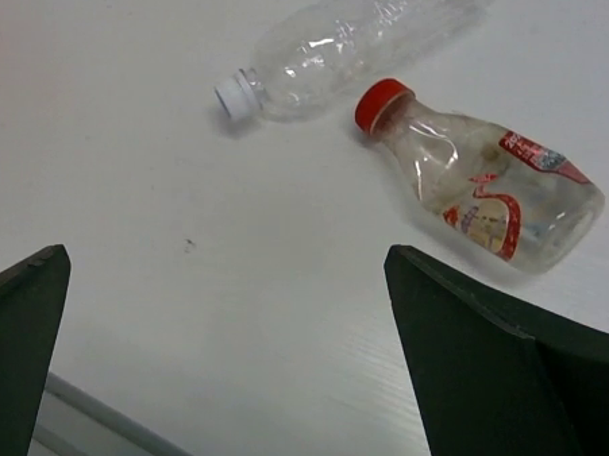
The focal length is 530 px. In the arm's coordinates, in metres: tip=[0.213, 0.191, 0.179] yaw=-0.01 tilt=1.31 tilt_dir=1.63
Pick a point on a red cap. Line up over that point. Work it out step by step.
Red cap: pixel (380, 97)
Spot straight below the gripper: (304, 355)
Error right in the picture ~ 0.063 m
Error up in the picture ~ 0.152 m
Picture right, in the arm's axes = (cos(yaw), sin(yaw)) = (cos(-0.01), sin(-0.01)) = (1.000, -0.010)
Picture up, in the arm's axes = (-sin(yaw), cos(yaw)) = (0.010, 1.000)
Move = error right * picture right + error up * picture up = 0.063 * (1.000, -0.010) + 0.152 * (0.010, 1.000) = (0.065, 0.151) m
Target = tip + move = (0.213, 0.191) + (0.065, 0.151) = (0.278, 0.342) m
Length of the move = sqrt(0.065**2 + 0.151**2) = 0.164 m
Already lined up (within 0.02 m)? 0.164 >= 0.02, so no
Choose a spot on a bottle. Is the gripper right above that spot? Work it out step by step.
Bottle: pixel (509, 192)
Spot straight below the gripper: (304, 355)
Error right in the picture ~ 0.124 m
Error up in the picture ~ 0.075 m
Picture right, in the arm's axes = (cos(yaw), sin(yaw)) = (cos(-0.01), sin(-0.01)) = (1.000, -0.010)
Picture up, in the arm's axes = (-sin(yaw), cos(yaw)) = (0.010, 1.000)
Move = error right * picture right + error up * picture up = 0.124 * (1.000, -0.010) + 0.075 * (0.010, 1.000) = (0.125, 0.074) m
Target = tip + move = (0.213, 0.191) + (0.125, 0.074) = (0.338, 0.265) m
Length of the move = sqrt(0.125**2 + 0.074**2) = 0.145 m
Lined up (within 0.02 m)? 0.145 >= 0.02, so no
